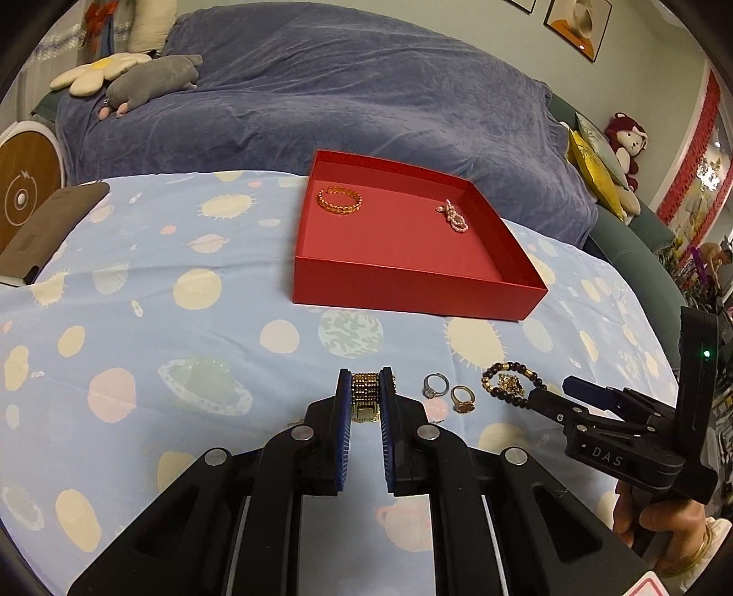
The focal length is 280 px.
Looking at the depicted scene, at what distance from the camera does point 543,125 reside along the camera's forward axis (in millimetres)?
1053

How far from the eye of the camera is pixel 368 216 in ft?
1.12

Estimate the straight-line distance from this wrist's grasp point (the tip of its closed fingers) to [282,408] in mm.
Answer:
75

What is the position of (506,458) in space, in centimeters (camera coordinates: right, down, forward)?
(3.7, 4.0, 6.2)

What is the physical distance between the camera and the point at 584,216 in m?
0.91

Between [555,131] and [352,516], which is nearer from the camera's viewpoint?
[352,516]

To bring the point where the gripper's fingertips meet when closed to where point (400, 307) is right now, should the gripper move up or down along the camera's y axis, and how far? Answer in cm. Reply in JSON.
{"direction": "up", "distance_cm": 3.6}

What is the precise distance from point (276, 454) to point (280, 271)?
20.0 centimetres

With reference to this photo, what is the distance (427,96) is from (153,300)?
1.21m

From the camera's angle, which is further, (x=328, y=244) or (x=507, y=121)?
(x=507, y=121)

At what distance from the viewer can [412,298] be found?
0.24 metres

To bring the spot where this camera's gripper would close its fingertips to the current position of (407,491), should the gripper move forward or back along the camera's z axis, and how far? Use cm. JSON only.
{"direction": "back", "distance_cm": 6.4}

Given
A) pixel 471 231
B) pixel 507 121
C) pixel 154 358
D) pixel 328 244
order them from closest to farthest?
pixel 154 358
pixel 328 244
pixel 471 231
pixel 507 121

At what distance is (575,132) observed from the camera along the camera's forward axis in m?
1.05

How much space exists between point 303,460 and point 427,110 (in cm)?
122.5

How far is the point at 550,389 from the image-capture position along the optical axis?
0.23m

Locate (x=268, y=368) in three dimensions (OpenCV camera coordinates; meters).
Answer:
(-0.069, 0.042, 0.187)

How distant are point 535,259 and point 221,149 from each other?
0.82m

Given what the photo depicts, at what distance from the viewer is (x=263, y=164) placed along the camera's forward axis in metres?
0.70

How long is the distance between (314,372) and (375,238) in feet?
0.59

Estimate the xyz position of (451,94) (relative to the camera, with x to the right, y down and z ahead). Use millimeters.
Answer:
(365, -930, 939)

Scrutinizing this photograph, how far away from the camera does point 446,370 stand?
22.2 centimetres

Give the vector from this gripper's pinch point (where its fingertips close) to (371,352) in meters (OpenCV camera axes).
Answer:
(0.003, -0.001, 0.086)

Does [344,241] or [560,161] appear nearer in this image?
[344,241]

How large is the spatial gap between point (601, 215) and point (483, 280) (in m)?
1.30

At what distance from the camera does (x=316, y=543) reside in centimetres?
11.9

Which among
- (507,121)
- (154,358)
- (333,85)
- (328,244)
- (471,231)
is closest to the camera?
(154,358)
